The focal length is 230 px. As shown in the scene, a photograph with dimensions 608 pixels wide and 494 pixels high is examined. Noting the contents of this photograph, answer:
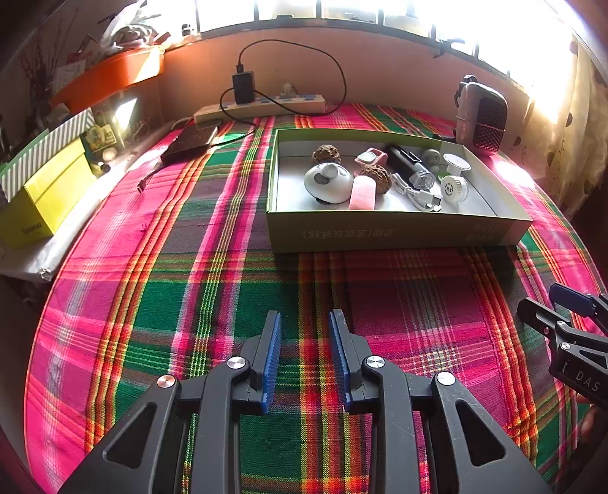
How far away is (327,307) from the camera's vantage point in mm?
134

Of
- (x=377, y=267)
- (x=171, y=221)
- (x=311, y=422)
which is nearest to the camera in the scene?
(x=311, y=422)

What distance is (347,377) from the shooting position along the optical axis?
0.072m

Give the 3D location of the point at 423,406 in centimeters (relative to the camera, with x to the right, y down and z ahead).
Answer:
(4.2, 5.2, 6.2)

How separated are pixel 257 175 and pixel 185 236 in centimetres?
9.7

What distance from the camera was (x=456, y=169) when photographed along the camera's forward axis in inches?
7.65

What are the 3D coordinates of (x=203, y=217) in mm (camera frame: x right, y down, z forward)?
(-87, -35, 186)

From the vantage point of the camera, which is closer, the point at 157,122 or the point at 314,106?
the point at 314,106

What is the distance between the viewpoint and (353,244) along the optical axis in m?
0.153

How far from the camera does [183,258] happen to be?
15.7 centimetres

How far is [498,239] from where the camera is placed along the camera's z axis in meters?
0.155

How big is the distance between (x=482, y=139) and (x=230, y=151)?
399mm

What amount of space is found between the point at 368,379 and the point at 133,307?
15.4 centimetres

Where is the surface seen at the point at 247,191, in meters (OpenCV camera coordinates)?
(-0.053, -0.063, 0.209)

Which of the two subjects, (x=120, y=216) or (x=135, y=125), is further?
(x=135, y=125)

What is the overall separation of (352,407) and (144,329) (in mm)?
132

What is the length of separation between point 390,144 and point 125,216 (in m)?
0.306

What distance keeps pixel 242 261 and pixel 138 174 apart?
0.240 m

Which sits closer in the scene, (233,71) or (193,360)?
(193,360)

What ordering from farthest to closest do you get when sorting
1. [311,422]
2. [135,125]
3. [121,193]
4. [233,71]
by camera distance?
1. [233,71]
2. [135,125]
3. [121,193]
4. [311,422]

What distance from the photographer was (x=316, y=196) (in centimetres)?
18.4

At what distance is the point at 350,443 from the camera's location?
0.277 ft

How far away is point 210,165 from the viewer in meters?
0.247
